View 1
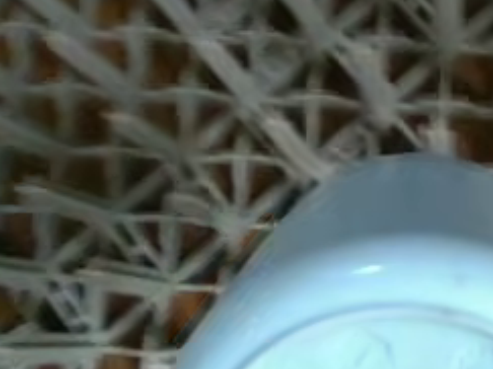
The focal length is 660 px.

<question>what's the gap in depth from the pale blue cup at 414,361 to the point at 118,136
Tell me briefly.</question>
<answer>Just about 34 centimetres.</answer>
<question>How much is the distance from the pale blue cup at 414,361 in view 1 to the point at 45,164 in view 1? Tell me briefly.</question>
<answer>Just about 38 centimetres.</answer>
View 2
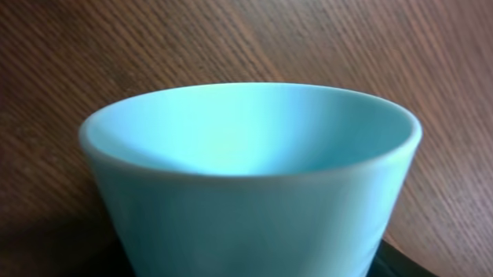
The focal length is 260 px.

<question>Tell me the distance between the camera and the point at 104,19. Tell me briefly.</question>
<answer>Estimated at 9 centimetres.</answer>
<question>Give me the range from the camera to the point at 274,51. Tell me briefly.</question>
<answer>Its depth is about 10 centimetres.</answer>
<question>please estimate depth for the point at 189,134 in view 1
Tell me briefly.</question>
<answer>It's about 39 centimetres away.</answer>
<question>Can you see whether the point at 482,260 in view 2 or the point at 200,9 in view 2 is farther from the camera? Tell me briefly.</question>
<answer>I think the point at 482,260 in view 2.</answer>
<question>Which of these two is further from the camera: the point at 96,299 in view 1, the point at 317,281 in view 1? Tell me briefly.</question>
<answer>I think the point at 96,299 in view 1.</answer>
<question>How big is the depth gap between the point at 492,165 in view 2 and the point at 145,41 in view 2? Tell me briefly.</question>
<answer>Around 3 centimetres, I think.</answer>
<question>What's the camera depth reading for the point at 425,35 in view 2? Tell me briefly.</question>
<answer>That's 11 centimetres.</answer>
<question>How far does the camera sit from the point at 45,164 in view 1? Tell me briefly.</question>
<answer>Close to 42 centimetres.</answer>
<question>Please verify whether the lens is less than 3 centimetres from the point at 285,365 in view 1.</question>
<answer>no</answer>
